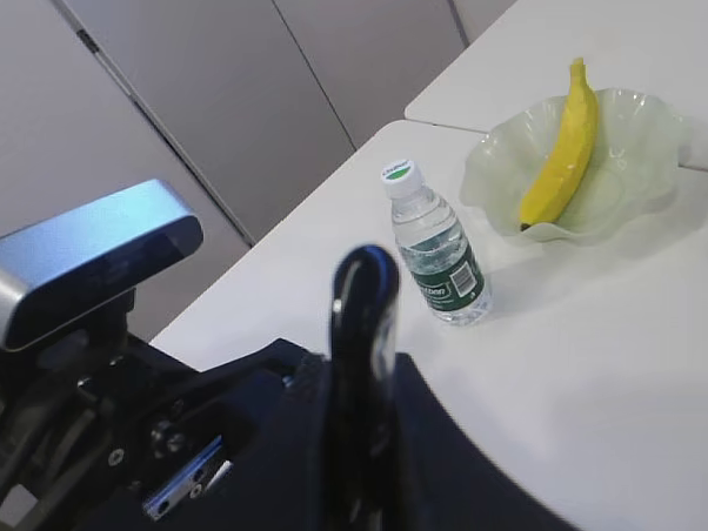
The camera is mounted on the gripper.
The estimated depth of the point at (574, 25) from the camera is 865 millimeters.
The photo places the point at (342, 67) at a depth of 1473 millimeters.
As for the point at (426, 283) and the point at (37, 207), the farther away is the point at (37, 207).
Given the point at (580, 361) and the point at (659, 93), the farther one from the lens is the point at (659, 93).
